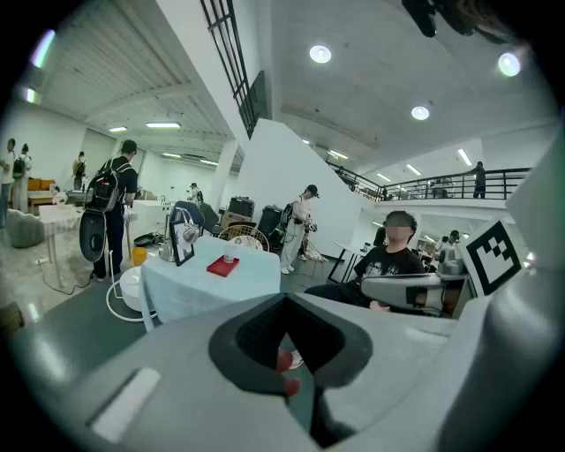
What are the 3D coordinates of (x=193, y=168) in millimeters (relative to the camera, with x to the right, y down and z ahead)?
(-3582, -2358, 4446)

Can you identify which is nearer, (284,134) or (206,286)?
(206,286)

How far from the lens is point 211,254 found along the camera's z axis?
0.71 meters

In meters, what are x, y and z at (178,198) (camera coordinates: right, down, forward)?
(-4.251, -1.184, 4.505)

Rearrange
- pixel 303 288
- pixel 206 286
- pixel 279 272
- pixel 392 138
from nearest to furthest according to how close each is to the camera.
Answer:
1. pixel 206 286
2. pixel 279 272
3. pixel 303 288
4. pixel 392 138

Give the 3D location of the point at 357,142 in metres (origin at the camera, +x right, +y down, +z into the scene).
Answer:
(3.450, -4.021, 5.214)

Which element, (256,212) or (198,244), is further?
(256,212)

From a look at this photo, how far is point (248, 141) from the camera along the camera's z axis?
3.29 meters

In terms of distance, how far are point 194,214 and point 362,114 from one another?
6164mm

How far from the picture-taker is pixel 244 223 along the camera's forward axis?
7.583ft

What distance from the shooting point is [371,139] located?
4.85 meters

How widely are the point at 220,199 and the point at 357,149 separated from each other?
658.4 cm

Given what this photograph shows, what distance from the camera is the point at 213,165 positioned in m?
4.55

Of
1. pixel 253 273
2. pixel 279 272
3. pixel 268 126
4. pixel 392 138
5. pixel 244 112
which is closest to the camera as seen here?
pixel 253 273

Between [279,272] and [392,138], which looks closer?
[279,272]

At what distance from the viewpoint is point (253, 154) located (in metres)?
3.38

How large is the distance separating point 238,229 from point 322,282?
177.3 cm

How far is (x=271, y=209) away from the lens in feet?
9.94

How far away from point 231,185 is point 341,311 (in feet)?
19.61

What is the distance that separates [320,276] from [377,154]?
6.63 metres

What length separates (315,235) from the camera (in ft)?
12.35

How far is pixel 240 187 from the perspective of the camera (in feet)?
11.23

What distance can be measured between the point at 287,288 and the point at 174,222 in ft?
5.50
